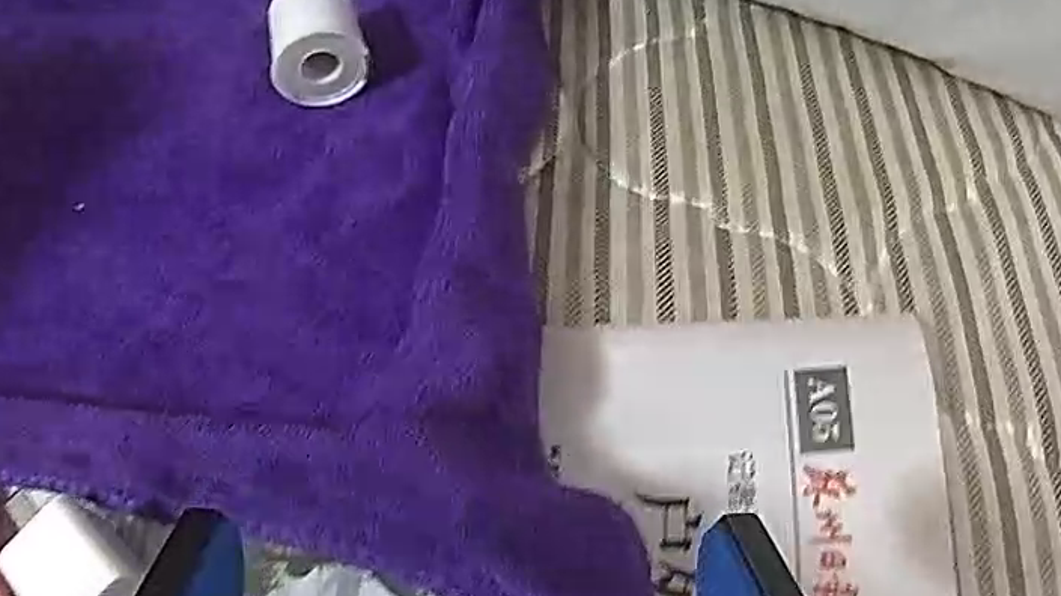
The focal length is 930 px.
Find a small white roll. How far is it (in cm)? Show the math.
Location: (313, 18)
Edges: (271, 44), (362, 39)
Size in the image = √((362 - 271)² + (44 - 39)²) = 91 px
Physical size ≈ 2.7 cm
Depth = focal length × physical size / size in the image = 930 × 2.7 / 91 = 27.6 cm
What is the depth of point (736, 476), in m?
0.195
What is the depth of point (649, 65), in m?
0.278
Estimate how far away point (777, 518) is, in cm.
18.8
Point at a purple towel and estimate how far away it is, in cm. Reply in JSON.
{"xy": [130, 277], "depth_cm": 25.5}
